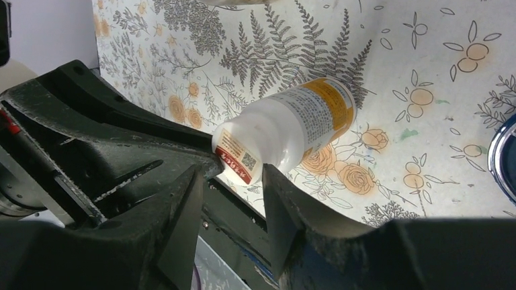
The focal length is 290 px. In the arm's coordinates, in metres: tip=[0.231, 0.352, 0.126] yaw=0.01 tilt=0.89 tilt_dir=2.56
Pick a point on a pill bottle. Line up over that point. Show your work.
Pill bottle: pixel (291, 122)
Going straight down, the gripper lands at: (254, 158)
Gap right in the image ≈ 0.002 m
Gap up in the image ≈ 0.014 m
Image right, in the arm's axes = (cos(yaw), sin(yaw)) = (cos(0.01), sin(0.01)) = (1.000, 0.010)
Image up, in the arm's axes = (-sin(yaw), cos(yaw)) = (-0.010, 1.000)
Move = gap right × image right + gap up × image up = 0.002 × (1.000, 0.010) + 0.014 × (-0.010, 1.000) = (0.002, 0.014) m
Goal = tip + move = (0.231, 0.352) + (0.002, 0.014) = (0.233, 0.366) m
Length of the move = √(0.002² + 0.014²) = 0.014 m
Lined up before moving (within 0.02 m)? 0.014 < 0.02, so yes
